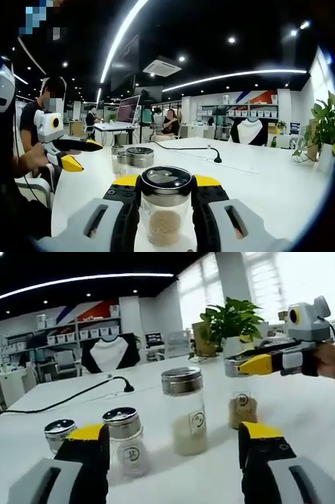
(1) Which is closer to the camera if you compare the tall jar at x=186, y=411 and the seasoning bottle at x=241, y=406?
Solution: The tall jar
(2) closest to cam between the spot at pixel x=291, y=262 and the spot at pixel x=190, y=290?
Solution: The spot at pixel x=291, y=262
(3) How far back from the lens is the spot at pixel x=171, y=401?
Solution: 21.0 cm
